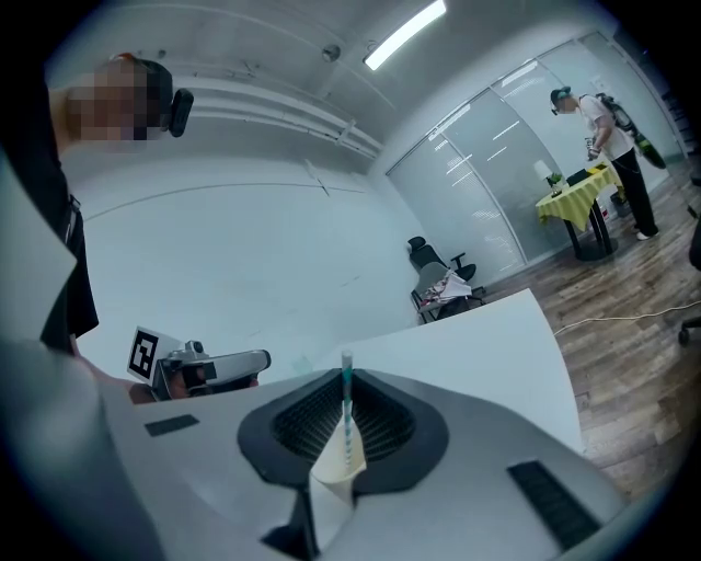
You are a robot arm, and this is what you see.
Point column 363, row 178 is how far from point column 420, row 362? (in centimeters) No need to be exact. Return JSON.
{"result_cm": 279}
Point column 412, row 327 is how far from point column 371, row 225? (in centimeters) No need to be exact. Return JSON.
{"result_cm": 123}
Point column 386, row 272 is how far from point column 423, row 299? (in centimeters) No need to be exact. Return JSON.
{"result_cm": 54}
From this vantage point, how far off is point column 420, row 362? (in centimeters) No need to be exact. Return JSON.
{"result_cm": 38}
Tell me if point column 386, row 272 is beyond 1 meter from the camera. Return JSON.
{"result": true}
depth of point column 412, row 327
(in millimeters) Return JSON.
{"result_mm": 1586}
